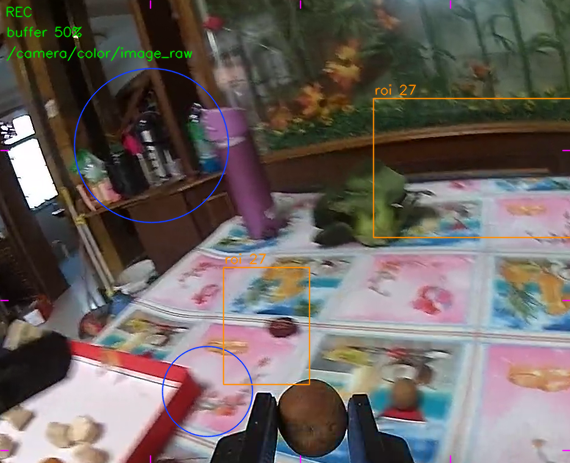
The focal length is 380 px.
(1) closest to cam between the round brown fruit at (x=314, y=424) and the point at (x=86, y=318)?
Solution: The round brown fruit at (x=314, y=424).
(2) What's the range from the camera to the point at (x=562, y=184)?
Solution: 44 cm.
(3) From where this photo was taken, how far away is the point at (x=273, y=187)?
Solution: 154 cm.
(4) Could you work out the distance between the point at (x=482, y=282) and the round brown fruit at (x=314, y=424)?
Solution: 29 cm.
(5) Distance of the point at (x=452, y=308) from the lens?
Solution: 30 cm.
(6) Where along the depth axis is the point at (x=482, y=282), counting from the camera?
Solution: 33 cm.
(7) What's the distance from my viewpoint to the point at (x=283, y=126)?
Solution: 148 cm.
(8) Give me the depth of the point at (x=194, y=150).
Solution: 166 cm.
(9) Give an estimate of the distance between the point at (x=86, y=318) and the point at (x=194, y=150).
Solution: 137 cm.
